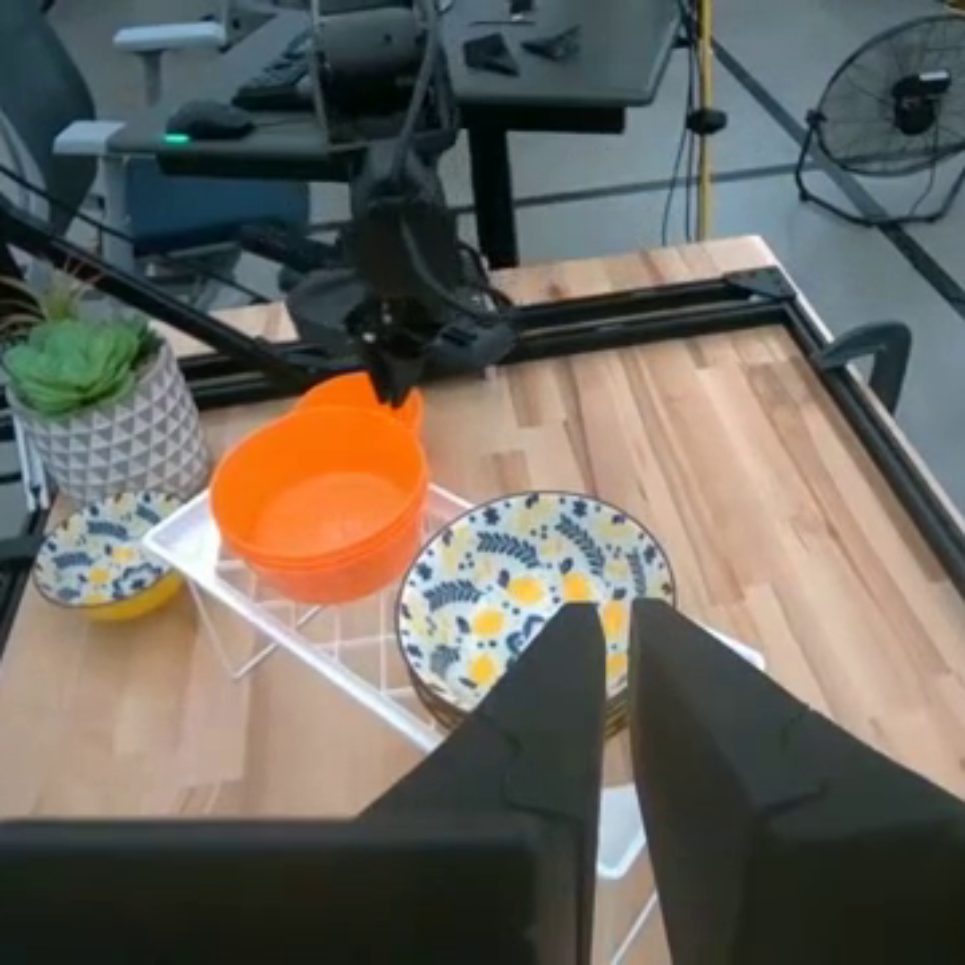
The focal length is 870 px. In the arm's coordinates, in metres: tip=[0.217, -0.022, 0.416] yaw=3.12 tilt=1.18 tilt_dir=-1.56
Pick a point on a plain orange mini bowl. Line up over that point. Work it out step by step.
Plain orange mini bowl: pixel (317, 491)
Going straight down, the gripper lands: below the picture
Error right in the picture ≈ -0.160 m
Error up in the picture ≈ 0.315 m
Picture right, in the arm's axes = (cos(yaw), sin(yaw)) = (cos(3.12), sin(3.12)) = (-1.000, 0.022)
Picture up, in the arm's axes = (-sin(yaw), cos(yaw)) = (-0.022, -1.000)
Move = error right × picture right + error up × picture up = -0.160 × (-1.000, 0.022) + 0.315 × (-0.022, -1.000) = (0.153, -0.319) m
New position = tip + move = (0.217, -0.022) + (0.153, -0.319) = (0.370, -0.341) m
Distance to move = √(0.153² + (-0.319)²) = 0.354 m
Lined up before the move (within 0.02 m)? 0.354 ≥ 0.02, so no
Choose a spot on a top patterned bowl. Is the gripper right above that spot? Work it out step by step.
Top patterned bowl: pixel (545, 550)
Going straight down, the gripper lands: below the picture
Error right in the picture ≈ -0.021 m
Error up in the picture ≈ 0.228 m
Picture right, in the arm's axes = (cos(yaw), sin(yaw)) = (cos(3.12), sin(3.12)) = (-1.000, 0.022)
Picture up, in the arm's axes = (-sin(yaw), cos(yaw)) = (-0.022, -1.000)
Move = error right × picture right + error up × picture up = -0.021 × (-1.000, 0.022) + 0.228 × (-0.022, -1.000) = (0.016, -0.228) m
New position = tip + move = (0.217, -0.022) + (0.016, -0.228) = (0.233, -0.250) m
Distance to move = √(0.016² + (-0.228)²) = 0.229 m
Lined up (within 0.02 m)? 0.229 ≥ 0.02, so no
